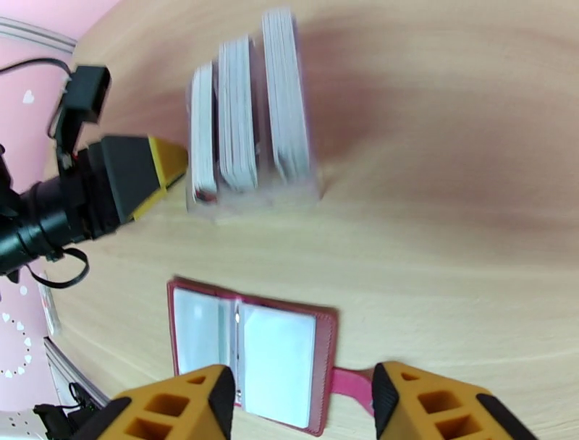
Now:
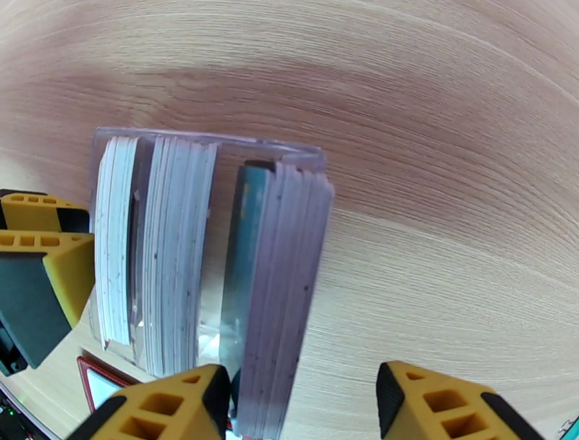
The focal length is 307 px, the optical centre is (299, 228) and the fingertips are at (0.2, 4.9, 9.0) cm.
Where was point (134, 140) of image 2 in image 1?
[209, 62]
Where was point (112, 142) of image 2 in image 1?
[197, 71]
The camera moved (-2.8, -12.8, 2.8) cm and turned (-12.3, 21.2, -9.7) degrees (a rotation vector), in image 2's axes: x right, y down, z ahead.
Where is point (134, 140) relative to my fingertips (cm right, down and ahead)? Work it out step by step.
Same point in image 1: (209, 62)
Lens distortion: too large to triangulate
Estimated depth ≈ 9.3 cm
Right of the camera ≈ -5.9 cm
Down from the camera ≈ -3.1 cm
Offset = (right, down, depth) - fingertips = (-5.9, -3.1, 9.3) - (0.2, 4.9, 9.0) = (-6.1, -8.0, 0.3) cm
Between the fingers? no
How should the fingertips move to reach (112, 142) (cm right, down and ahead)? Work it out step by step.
Same point in image 1: (197, 71)
Lens distortion: too large to triangulate
Estimated depth ≈ 9.2 cm
Right of the camera ≈ -6.8 cm
Down from the camera ≈ -3.1 cm
Offset = (right, down, depth) - fingertips = (-6.8, -3.1, 9.2) - (0.2, 4.9, 9.0) = (-7.0, -8.0, 0.2) cm
Between the fingers? no
